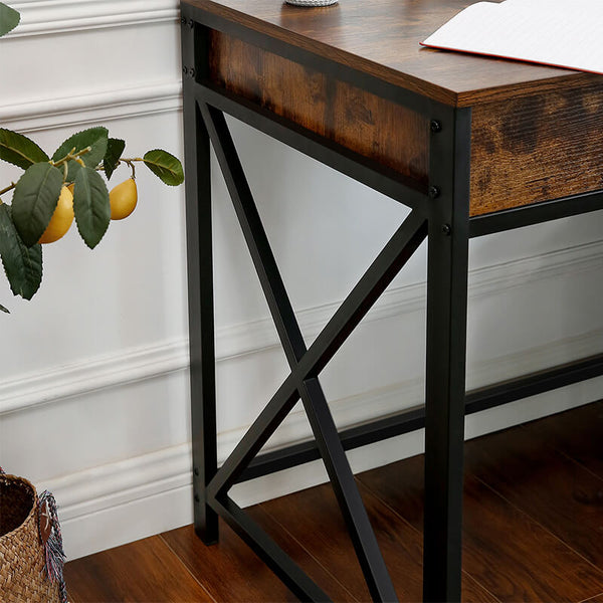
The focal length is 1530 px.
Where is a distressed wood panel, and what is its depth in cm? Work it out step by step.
Position in the image: (324, 105)
Edges: (209, 52), (426, 155)
Span in the image = sqrt((426 - 209)**2 + (155 - 52)**2) = 240 px
True span ~ 29.1 cm
Distance from the camera = focal length * true span / span in the image = 1530 * 29.1 / 240 = 185.5 cm
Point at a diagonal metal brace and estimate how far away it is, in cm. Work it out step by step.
Position in the image: (300, 356)
Edges: (216, 111), (373, 597)
Span in the image = sqrt((373 - 216)**2 + (597 - 111)**2) = 511 px
True span ~ 66.7 cm
Distance from the camera = focal length * true span / span in the image = 1530 * 66.7 / 511 = 199.7 cm
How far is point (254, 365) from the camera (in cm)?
240.0
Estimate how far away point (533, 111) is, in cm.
167.9
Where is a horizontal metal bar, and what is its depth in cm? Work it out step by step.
Position in the image: (318, 148)
Edges: (195, 87), (426, 200)
Span in the image = sqrt((426 - 195)**2 + (200 - 87)**2) = 257 px
True span ~ 31.0 cm
Distance from the camera = focal length * true span / span in the image = 1530 * 31.0 / 257 = 184.6 cm
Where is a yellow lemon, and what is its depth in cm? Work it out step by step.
Position in the image: (59, 218)
Edges: (49, 242), (70, 191)
Span in the image = sqrt((70 - 49)**2 + (242 - 191)**2) = 55 px
True span ~ 5.9 cm
Distance from the camera = focal length * true span / span in the image = 1530 * 5.9 / 55 = 164.1 cm
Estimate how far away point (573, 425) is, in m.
2.700
